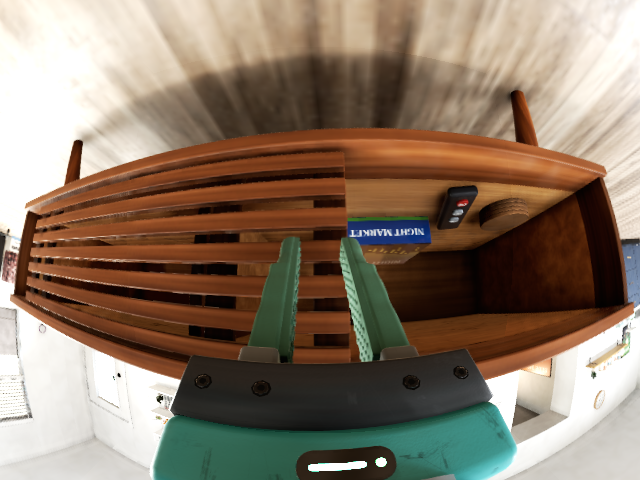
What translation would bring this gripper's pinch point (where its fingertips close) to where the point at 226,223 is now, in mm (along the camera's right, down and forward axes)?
(-86, -21, 45)

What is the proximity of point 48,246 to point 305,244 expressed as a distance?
48.9 centimetres

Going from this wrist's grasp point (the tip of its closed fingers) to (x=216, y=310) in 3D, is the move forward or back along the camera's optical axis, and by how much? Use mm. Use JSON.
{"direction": "forward", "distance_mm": 25}

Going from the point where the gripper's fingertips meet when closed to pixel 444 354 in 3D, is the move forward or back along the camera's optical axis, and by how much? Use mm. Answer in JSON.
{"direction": "back", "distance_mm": 109}

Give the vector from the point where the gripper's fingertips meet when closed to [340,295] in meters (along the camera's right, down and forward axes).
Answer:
(0.016, 0.038, 0.021)

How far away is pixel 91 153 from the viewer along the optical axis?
0.433 meters

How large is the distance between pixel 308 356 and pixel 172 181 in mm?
226

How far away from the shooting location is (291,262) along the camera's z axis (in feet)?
0.430

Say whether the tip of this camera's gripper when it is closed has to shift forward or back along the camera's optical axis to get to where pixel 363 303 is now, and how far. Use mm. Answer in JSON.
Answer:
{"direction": "back", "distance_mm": 69}

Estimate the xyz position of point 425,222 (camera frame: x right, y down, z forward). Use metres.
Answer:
(0.183, -0.030, 0.400)

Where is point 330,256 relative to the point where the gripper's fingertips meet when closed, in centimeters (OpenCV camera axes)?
(0.8, 0.8, 3.0)

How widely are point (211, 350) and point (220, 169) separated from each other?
0.174 meters

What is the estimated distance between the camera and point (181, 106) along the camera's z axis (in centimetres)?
36.9

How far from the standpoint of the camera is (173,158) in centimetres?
23.1

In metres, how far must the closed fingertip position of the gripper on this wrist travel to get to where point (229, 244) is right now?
0.090

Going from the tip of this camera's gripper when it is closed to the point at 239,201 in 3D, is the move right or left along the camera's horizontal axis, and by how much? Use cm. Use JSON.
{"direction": "left", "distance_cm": 7.6}

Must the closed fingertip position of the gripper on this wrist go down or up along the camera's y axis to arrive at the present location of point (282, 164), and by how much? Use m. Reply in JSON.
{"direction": "up", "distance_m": 0.078}

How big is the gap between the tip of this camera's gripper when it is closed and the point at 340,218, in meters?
0.048

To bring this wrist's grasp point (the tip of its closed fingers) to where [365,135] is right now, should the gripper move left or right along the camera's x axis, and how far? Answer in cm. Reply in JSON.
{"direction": "right", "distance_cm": 4.3}

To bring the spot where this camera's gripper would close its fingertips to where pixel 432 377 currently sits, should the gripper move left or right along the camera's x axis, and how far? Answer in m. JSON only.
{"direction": "right", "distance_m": 0.029}
